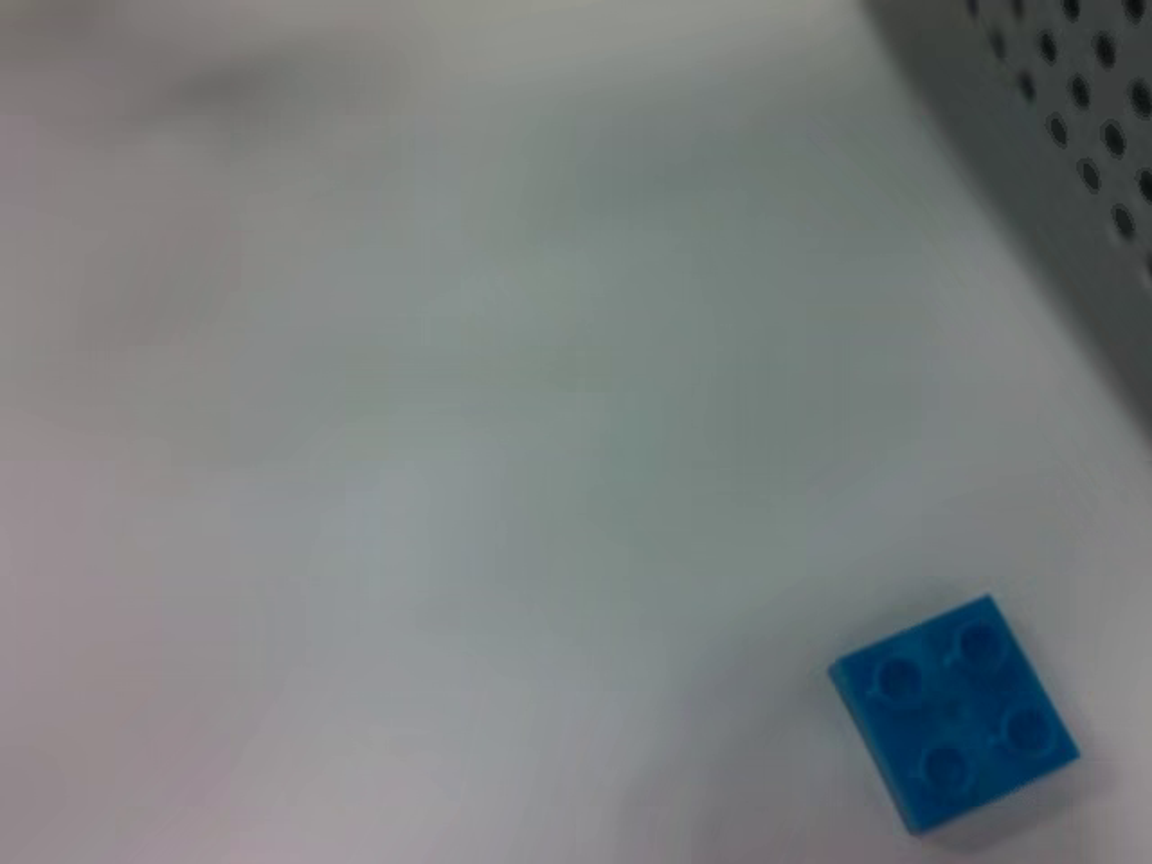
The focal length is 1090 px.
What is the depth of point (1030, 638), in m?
0.208
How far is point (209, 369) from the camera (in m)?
0.232
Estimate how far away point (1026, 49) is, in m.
0.186
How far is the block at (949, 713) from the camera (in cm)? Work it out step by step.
Physical span ≈ 3.3 cm
Opposite edges: (870, 753), (1034, 671)
Apparent span = √((1034 − 870)² + (753 − 671)²) = 183 px
Depth = focal length × physical span ÷ apparent span = 1090 × 3.3 ÷ 183 = 19.7 cm
